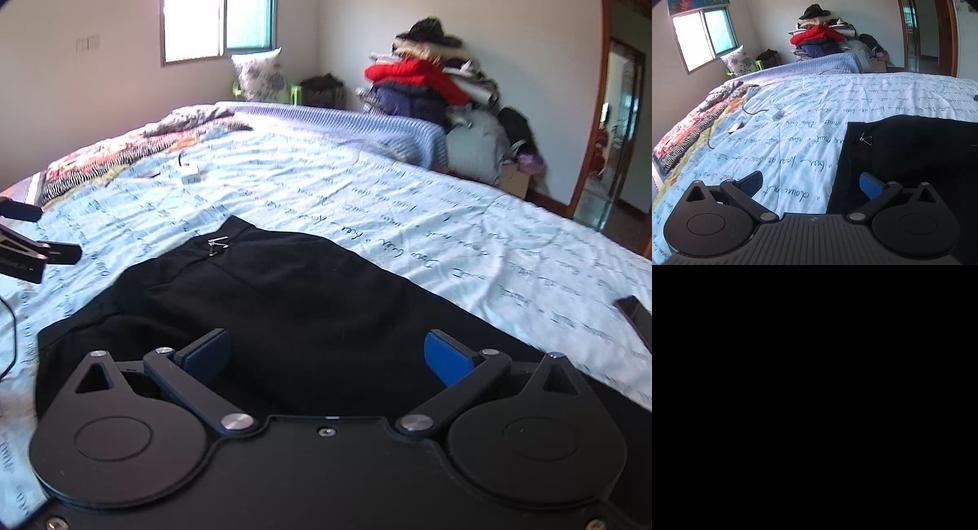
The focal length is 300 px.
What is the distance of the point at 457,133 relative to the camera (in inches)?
68.64

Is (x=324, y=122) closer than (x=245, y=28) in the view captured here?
Yes

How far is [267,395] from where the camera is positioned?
0.190 m

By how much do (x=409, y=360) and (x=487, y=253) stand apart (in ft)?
0.689

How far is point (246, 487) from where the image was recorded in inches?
1.50

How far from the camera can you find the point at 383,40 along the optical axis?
2.173 m

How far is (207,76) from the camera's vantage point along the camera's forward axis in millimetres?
1948

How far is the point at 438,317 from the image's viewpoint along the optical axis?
252 millimetres

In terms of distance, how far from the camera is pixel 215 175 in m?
0.547

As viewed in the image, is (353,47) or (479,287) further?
(353,47)

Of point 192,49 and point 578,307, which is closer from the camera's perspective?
point 578,307

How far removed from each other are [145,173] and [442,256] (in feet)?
2.306

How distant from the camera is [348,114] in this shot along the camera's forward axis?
1154mm

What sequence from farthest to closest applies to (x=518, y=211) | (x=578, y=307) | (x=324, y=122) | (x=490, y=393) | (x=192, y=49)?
(x=192, y=49)
(x=324, y=122)
(x=518, y=211)
(x=578, y=307)
(x=490, y=393)

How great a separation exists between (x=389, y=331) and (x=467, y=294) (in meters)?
0.105

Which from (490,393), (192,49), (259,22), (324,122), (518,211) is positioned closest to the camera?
(490,393)

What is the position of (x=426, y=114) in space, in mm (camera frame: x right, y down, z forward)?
(612, -923, 1652)

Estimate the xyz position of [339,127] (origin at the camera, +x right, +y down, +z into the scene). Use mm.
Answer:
(44, -547, 1144)

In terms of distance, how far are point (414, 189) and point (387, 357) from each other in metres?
0.368

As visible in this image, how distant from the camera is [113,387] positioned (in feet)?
0.191

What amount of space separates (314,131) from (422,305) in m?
1.061

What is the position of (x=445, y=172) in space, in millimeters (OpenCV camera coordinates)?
(435, -337, 1027)

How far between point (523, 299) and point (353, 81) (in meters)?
2.940
